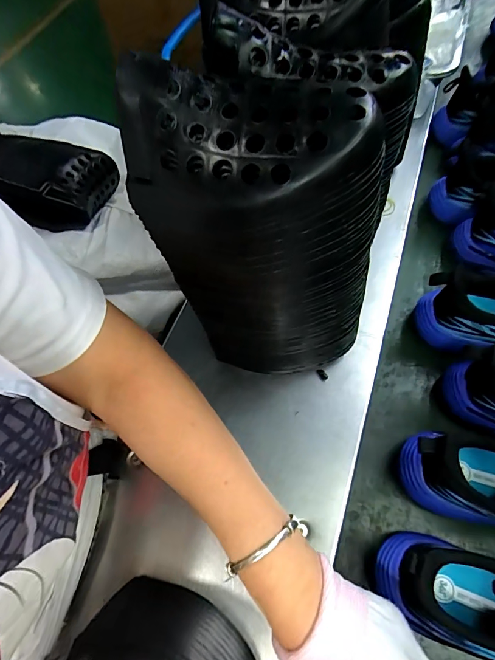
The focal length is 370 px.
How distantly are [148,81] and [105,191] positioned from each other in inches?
15.71

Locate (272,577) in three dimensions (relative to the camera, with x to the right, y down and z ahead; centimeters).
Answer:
(1.6, 15.9, 23.7)

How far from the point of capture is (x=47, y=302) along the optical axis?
21.2 centimetres

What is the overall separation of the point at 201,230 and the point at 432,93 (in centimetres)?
51.5

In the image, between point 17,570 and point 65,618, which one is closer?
point 17,570

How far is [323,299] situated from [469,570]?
0.847 ft

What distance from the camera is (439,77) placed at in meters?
0.545

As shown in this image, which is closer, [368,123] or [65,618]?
[368,123]

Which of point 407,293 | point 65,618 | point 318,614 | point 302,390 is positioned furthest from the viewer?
point 407,293

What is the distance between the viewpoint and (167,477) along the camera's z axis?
27.5 cm

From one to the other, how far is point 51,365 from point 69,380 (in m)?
0.026

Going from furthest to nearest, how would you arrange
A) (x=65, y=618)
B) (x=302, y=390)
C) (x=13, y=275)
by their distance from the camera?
1. (x=302, y=390)
2. (x=65, y=618)
3. (x=13, y=275)

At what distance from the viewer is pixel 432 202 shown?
0.529m

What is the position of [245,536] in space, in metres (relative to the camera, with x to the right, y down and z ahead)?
(-0.001, 0.138, 0.245)

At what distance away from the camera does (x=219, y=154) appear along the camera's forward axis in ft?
0.675

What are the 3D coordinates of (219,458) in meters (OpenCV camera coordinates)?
(-0.020, 0.092, 0.263)

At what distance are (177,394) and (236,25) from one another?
0.249 meters

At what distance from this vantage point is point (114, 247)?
0.497 meters

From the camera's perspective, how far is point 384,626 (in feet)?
0.779

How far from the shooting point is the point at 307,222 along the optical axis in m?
0.216

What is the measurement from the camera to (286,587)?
9.22 inches

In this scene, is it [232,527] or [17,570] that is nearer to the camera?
[17,570]

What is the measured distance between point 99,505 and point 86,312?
203 mm
